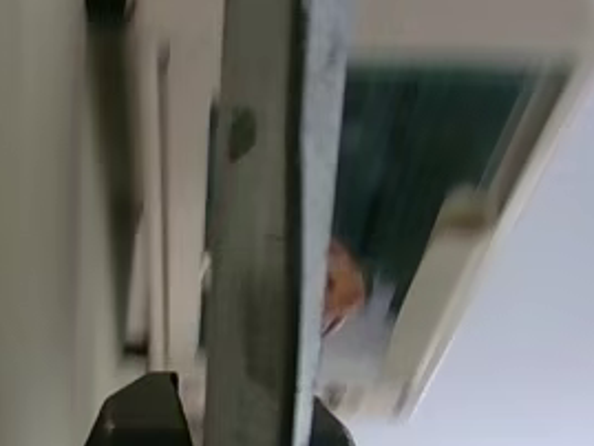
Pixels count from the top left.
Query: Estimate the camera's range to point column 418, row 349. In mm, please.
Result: About 566 mm
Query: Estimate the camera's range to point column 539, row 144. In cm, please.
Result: About 41.6 cm
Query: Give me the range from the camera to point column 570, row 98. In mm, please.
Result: About 382 mm
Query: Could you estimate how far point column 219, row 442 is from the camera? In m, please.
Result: About 0.062 m
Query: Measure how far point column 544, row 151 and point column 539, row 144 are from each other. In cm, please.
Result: About 0.4 cm
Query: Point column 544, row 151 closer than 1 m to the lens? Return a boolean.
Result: True
